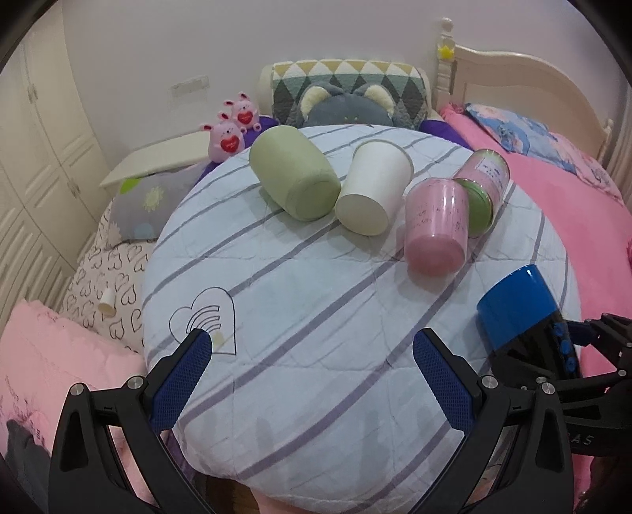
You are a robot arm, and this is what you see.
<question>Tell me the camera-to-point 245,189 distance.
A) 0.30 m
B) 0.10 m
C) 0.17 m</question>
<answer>A</answer>
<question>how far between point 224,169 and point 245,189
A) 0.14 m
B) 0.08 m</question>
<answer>B</answer>
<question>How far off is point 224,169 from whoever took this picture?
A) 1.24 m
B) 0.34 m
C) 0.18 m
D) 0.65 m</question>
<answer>B</answer>
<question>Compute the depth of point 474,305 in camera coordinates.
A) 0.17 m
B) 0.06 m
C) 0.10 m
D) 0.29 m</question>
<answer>A</answer>
